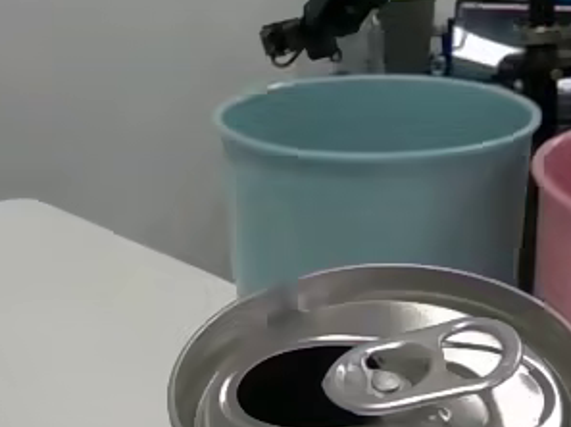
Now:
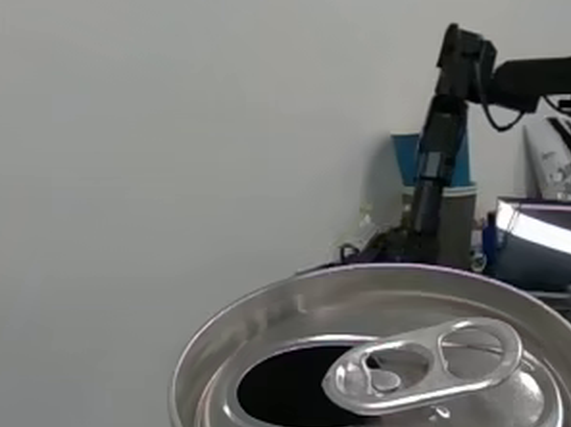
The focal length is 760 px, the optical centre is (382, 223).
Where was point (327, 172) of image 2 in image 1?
out of view
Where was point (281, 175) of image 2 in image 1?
out of view
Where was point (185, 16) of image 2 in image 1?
out of view
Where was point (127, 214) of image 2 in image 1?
[97, 5]
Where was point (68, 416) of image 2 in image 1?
[56, 197]
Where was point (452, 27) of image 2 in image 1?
out of view
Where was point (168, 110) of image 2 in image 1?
out of view
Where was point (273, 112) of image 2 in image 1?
out of view
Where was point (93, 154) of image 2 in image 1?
out of view
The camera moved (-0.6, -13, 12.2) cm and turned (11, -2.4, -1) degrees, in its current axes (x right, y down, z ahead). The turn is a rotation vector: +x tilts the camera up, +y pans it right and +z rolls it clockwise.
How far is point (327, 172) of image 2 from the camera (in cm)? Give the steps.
In image 1: out of view, so can't triangulate
Estimated depth ≈ 183.4 cm
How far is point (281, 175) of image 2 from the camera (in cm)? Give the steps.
In image 1: out of view, so can't triangulate
Estimated depth ≈ 172.8 cm
